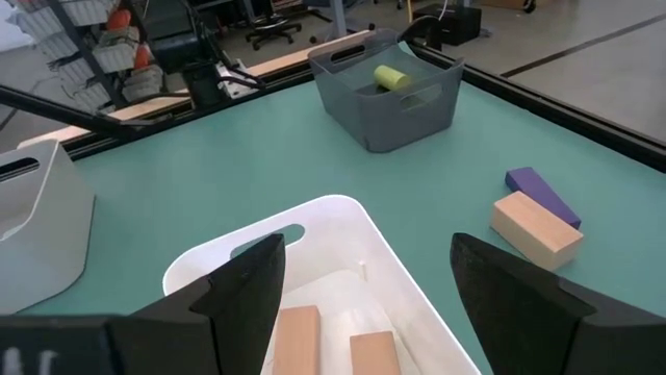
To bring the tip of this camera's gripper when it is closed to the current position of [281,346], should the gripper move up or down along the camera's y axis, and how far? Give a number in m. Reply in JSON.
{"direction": "down", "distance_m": 0.089}

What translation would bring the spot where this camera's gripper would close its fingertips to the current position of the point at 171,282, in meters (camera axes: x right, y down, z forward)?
(-0.114, 0.041, 0.103)

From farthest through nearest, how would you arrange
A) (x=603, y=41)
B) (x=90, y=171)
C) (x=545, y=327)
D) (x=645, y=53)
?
(x=603, y=41) > (x=645, y=53) > (x=90, y=171) > (x=545, y=327)

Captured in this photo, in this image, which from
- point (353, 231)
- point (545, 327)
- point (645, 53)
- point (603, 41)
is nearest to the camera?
point (545, 327)

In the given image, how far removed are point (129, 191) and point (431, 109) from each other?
385 millimetres

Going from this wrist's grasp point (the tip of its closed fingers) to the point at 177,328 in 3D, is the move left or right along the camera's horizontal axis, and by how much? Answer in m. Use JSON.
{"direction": "left", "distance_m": 0.033}

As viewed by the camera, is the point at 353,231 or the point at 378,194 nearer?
the point at 353,231

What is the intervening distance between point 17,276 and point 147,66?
278.2 centimetres

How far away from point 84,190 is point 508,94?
545 mm

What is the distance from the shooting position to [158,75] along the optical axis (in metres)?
2.591

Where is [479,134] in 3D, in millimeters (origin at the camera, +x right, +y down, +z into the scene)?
(171, -63, 396)

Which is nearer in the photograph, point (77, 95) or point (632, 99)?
point (632, 99)

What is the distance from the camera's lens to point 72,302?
0.308 m

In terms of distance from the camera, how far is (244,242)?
0.771ft

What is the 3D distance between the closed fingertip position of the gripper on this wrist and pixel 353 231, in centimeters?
14.3

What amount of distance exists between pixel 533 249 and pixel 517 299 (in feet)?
0.713

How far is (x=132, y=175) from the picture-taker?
1.478 ft

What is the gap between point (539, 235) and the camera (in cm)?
25.0

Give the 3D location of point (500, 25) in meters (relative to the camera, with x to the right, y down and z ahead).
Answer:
(1.362, -1.336, 2.737)

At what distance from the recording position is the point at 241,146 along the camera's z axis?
46.1cm

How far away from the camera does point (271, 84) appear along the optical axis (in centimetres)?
57.1

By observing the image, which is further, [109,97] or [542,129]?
[109,97]

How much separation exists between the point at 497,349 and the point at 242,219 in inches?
12.07

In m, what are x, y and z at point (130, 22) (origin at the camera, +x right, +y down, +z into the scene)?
(-1.495, -1.219, 2.446)

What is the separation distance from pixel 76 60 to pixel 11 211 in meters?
2.148

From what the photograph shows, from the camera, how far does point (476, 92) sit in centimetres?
46.8

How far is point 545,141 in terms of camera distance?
1.208 feet
